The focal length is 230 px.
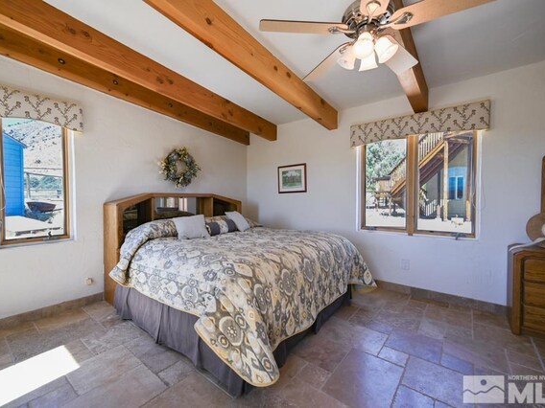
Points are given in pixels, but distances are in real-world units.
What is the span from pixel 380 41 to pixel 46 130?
3.20m

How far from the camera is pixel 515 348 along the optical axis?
185cm

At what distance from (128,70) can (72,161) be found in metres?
1.24

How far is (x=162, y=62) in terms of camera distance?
7.38 ft

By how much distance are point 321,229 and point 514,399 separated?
242cm

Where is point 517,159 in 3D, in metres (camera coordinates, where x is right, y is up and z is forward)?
(2.48, 0.45, 2.31)

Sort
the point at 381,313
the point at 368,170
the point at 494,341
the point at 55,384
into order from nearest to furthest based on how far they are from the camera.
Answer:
the point at 55,384, the point at 494,341, the point at 381,313, the point at 368,170

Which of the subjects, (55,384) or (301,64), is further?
(301,64)

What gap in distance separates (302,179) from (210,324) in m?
2.78

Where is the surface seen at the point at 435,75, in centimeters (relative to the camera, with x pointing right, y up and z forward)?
(171, 136, 241)

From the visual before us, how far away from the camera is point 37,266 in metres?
2.31

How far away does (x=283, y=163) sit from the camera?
402cm

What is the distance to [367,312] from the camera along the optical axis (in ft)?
8.09

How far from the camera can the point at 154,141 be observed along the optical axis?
318 cm

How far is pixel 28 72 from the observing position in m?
2.22

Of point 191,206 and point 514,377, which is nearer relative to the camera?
point 514,377

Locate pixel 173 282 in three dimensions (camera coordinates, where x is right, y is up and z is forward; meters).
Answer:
(-0.76, -0.60, 1.76)

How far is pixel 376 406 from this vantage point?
1.36 m

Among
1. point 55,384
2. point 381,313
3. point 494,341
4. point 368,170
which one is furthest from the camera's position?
point 368,170

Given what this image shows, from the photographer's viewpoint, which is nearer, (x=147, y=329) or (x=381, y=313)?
(x=147, y=329)

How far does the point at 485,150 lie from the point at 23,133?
4.75 meters

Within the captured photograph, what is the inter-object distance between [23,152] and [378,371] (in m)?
3.70

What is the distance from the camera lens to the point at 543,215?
2.08m
